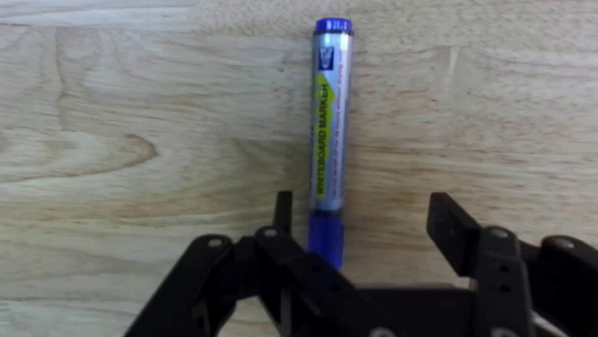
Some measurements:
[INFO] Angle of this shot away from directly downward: 13 degrees
